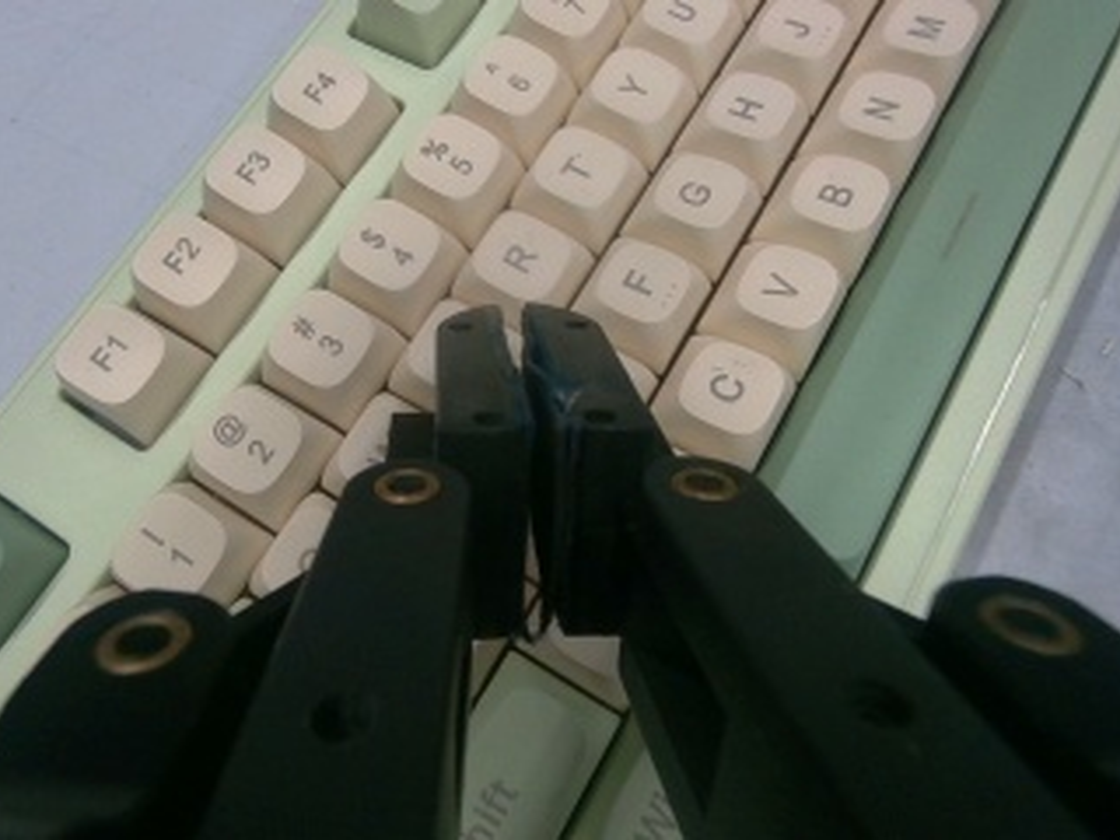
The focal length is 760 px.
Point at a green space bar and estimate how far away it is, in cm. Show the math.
Position in the image: (834, 467)
Endpoints: (882, 232), (991, 287)
Size in the image = sqrt((991 - 882)**2 + (287 - 232)**2) = 122 px
Physical size ~ 1.8 cm
Distance from the camera = focal length * physical size / size in the image = 760 * 1.8 / 122 = 11.2 cm
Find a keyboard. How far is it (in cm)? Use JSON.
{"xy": [799, 183], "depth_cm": 12.0}
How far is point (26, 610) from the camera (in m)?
0.114
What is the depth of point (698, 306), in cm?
11.9
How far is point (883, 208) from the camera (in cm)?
11.7
